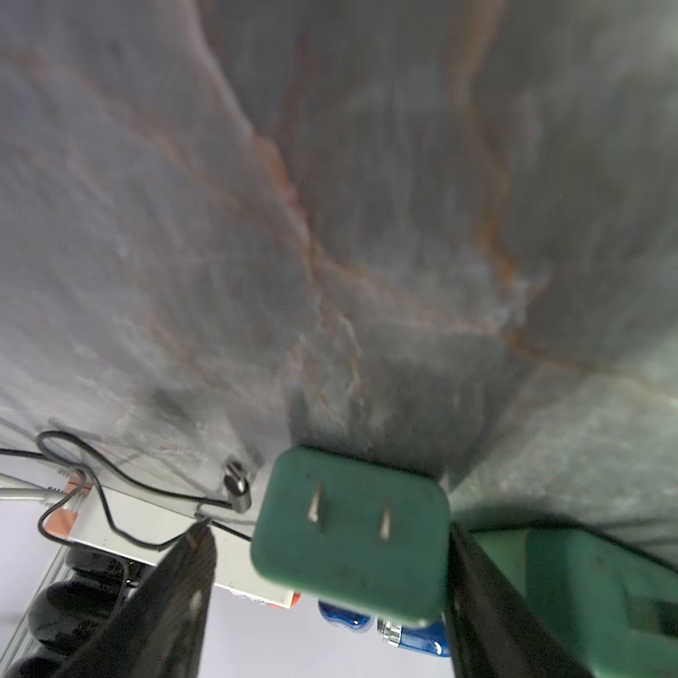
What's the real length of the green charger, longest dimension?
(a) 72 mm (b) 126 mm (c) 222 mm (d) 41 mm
(d) 41 mm
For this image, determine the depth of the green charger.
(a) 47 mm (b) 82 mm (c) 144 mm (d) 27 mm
(b) 82 mm
